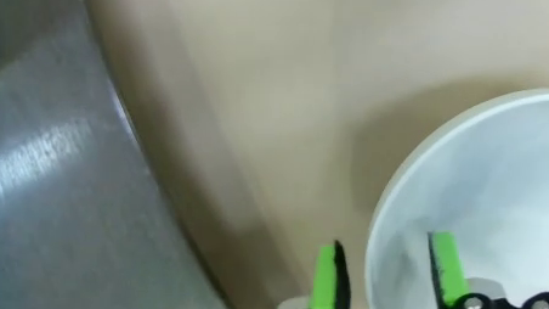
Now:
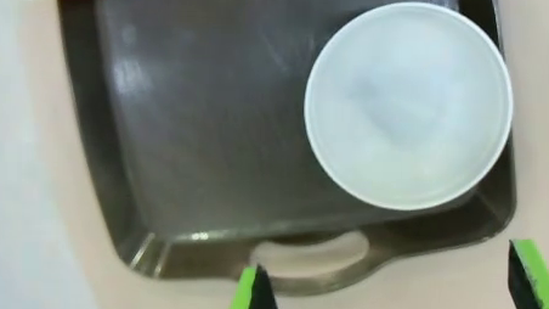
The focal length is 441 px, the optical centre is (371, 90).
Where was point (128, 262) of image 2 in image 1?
out of view
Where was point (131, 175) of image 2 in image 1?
out of view
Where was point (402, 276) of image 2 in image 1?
out of view
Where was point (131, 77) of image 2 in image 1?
out of view
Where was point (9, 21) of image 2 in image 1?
out of view
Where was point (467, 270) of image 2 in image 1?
out of view
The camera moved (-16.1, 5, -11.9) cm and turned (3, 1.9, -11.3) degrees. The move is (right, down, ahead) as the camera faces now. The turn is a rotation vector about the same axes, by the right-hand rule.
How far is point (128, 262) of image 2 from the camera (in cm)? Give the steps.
Same point in image 1: out of view, so can't triangulate
Depth ≈ 27.1 cm
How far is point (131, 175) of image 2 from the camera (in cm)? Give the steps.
Same point in image 1: out of view, so can't triangulate
Depth ≈ 28.5 cm
